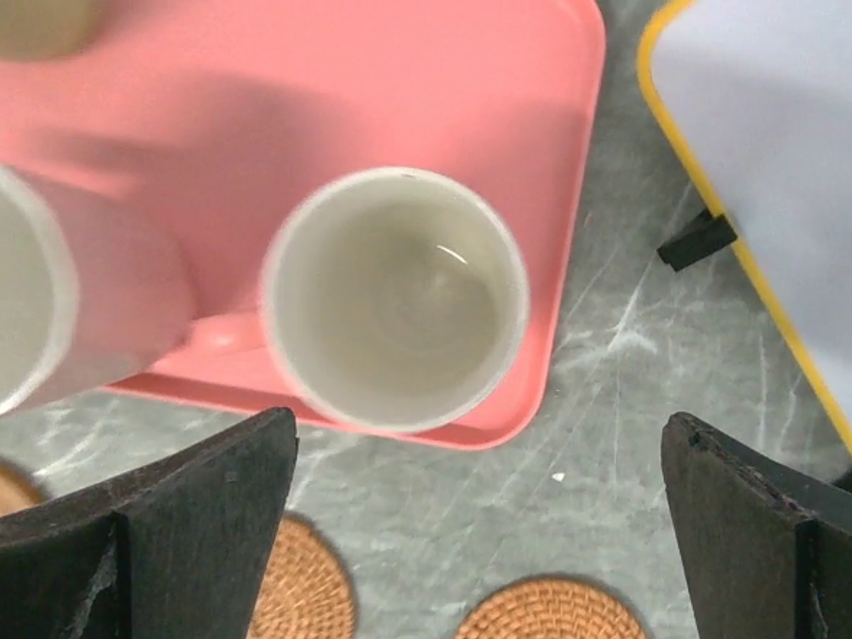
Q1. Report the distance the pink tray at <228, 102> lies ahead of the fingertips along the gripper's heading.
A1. Roughly 7.3 inches

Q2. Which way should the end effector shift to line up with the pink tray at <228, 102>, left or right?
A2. Left

